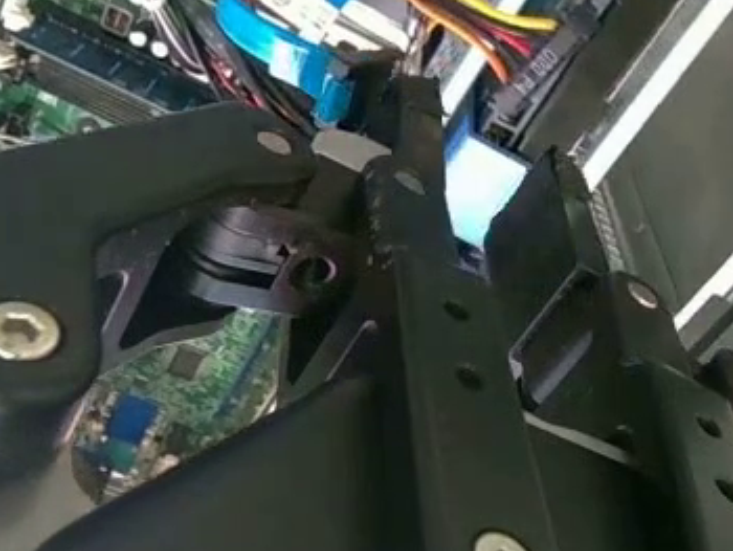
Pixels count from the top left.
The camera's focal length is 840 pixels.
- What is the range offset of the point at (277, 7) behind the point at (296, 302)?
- Around 0.165 m.
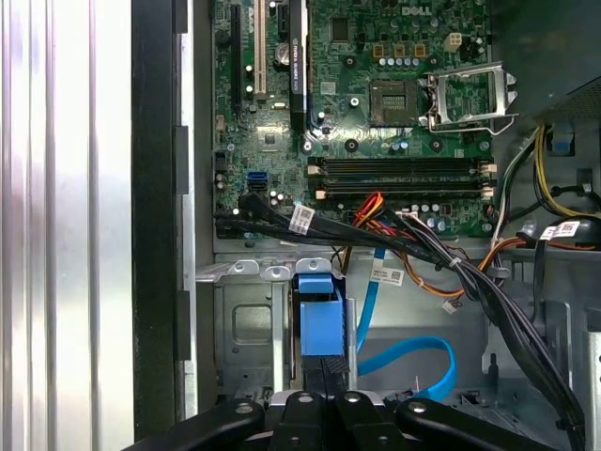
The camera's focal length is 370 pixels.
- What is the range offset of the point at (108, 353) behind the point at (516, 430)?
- Around 0.056 m.
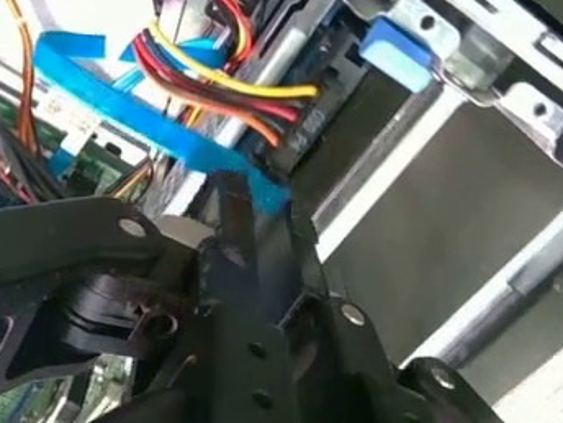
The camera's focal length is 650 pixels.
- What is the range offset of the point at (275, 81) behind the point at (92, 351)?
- Around 0.064 m.
